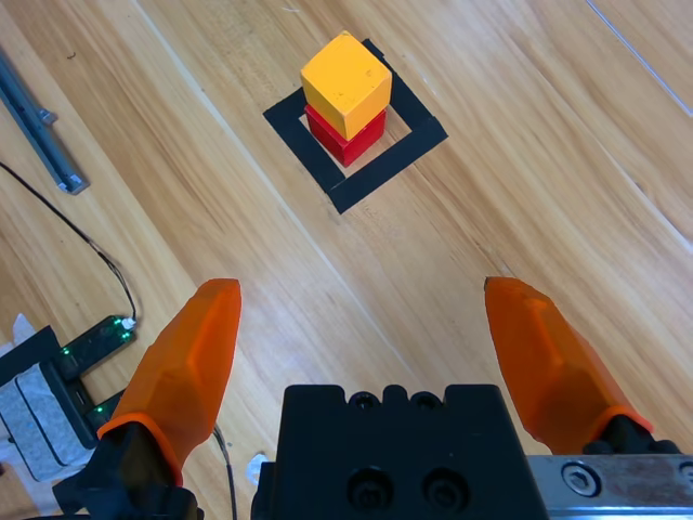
[INFO] distance the red cube seen at (348, 151) to the yellow cube seen at (348, 86): 56 millimetres
[INFO] the yellow cube seen at (348, 86) grip opening: 51 millimetres
[INFO] far object the yellow cube seen at (348, 86) vs the red cube seen at (348, 151): The red cube
